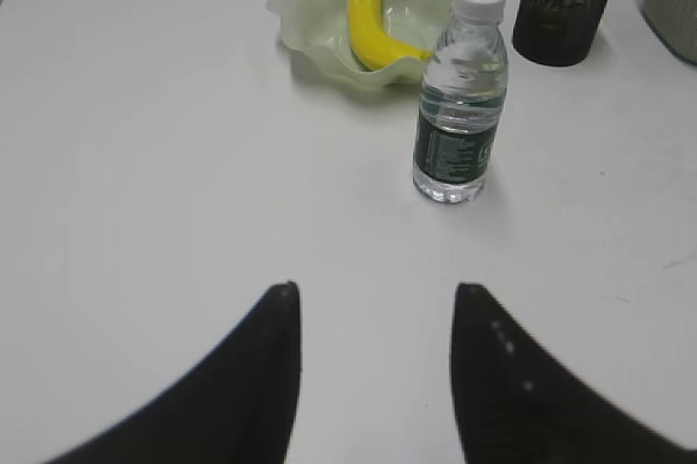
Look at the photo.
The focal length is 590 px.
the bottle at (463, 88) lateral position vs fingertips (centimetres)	6.0 right
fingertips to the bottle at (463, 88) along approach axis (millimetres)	264
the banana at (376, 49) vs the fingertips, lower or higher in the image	higher
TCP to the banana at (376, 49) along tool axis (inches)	17.4
